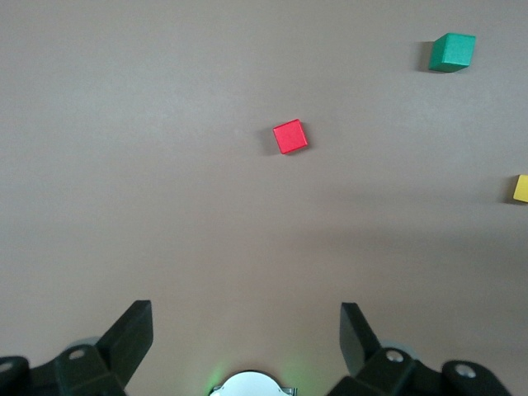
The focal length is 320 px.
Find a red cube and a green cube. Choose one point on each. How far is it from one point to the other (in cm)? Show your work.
Red cube: pixel (289, 135), depth ≈ 57.4 cm
Green cube: pixel (452, 52), depth ≈ 54.5 cm
Gap across the image ≈ 31.1 cm
Depth gap = 57.4 - 54.5 = 2.9 cm
Total distance = √(gap across the image² + depth gap²) = √(31.1² + 2.9²) = 31.2 cm
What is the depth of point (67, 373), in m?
0.098
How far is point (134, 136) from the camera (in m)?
0.625
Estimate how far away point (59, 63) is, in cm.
60.3
